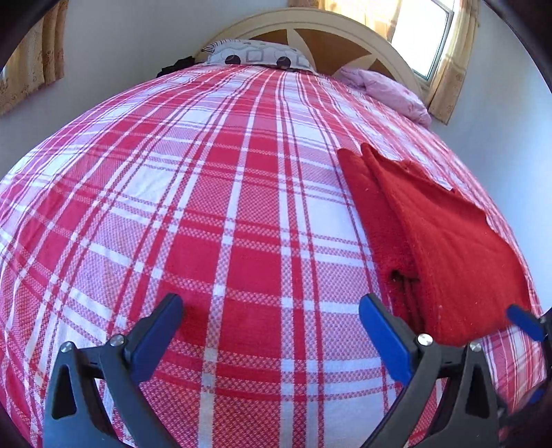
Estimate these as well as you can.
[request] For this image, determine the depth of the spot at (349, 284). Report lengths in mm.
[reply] Approximately 141 mm.
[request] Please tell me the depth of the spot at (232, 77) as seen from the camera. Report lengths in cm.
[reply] Approximately 53.4 cm.
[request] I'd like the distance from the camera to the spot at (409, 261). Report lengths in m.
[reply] Approximately 0.132 m.
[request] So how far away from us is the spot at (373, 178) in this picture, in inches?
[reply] Approximately 7.7 in.
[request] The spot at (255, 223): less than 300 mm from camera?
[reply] Yes.
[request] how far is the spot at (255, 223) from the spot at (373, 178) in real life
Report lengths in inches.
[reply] Approximately 5.3 in.
